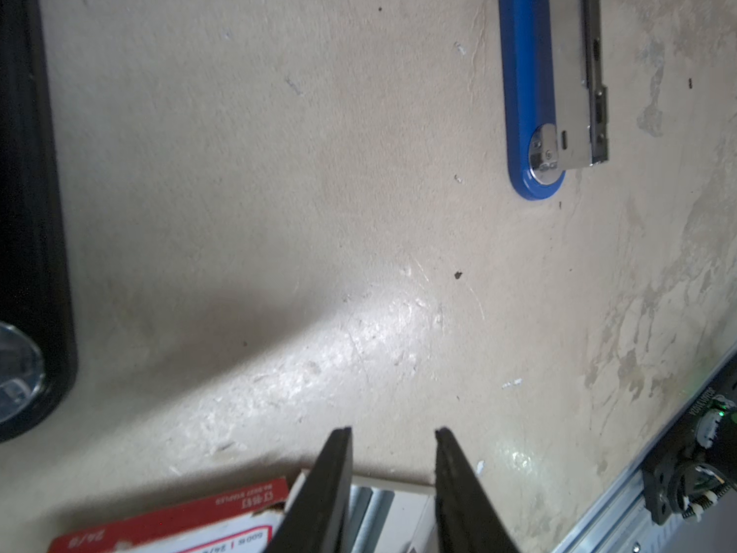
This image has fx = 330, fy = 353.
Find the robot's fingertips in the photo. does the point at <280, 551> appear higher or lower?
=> Lower.
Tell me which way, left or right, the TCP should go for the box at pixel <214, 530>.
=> Left.
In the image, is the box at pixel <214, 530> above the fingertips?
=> No.
